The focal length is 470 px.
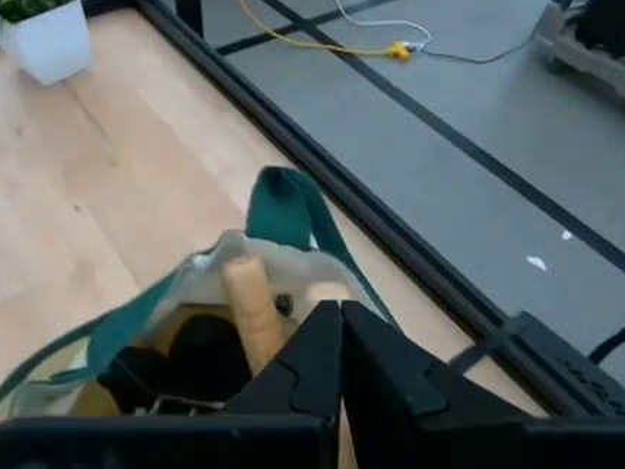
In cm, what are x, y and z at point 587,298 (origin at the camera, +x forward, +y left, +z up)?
(135.9, -77.6, -18.2)

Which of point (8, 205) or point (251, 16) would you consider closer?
point (8, 205)

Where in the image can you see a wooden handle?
(250, 319)

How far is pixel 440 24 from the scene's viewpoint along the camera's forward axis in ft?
7.164

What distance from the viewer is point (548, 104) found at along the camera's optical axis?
74.34 inches

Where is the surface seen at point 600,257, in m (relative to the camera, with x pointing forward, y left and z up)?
(1.452, -0.868, -0.071)

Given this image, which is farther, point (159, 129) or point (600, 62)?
point (600, 62)

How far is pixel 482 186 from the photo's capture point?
158.9 centimetres

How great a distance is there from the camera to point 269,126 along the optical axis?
1.286ft

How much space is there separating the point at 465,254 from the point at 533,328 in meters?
1.148

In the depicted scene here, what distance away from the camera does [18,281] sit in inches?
11.56

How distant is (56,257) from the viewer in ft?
1.005

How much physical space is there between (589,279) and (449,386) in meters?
1.550

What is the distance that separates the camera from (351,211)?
35.0 cm

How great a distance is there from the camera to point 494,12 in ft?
7.501

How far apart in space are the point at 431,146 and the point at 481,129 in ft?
0.751

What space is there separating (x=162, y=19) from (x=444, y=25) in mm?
2008

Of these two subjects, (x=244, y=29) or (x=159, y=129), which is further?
(x=244, y=29)
